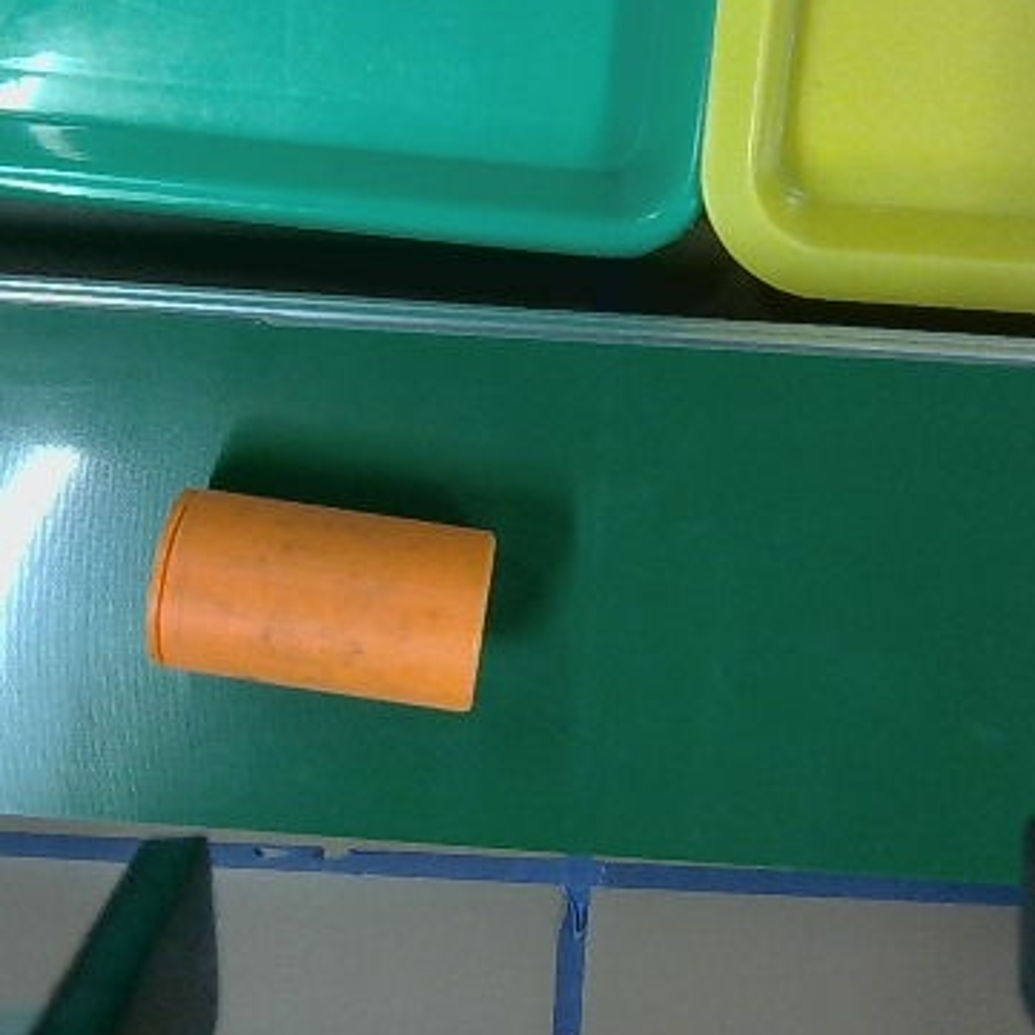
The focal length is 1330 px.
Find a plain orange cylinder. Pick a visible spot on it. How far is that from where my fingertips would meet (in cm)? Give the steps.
Where the fingertips would meet: at (608, 858), depth ≈ 16.0 cm
Plain orange cylinder: at (296, 594), depth ≈ 31.8 cm
Forward = object depth - fingertip depth = 31.8 - 16.0 = 15.8 cm
Right of the fingertips ≈ -6.3 cm
Down from the fingertips ≈ -0.6 cm
Straight-line distance = √(forward² + right² + down²) = √(15.8² + (-6.3)² + (-0.6)²) = 17.0 cm
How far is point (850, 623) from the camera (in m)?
0.35
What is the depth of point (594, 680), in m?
0.36
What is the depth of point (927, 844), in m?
0.36
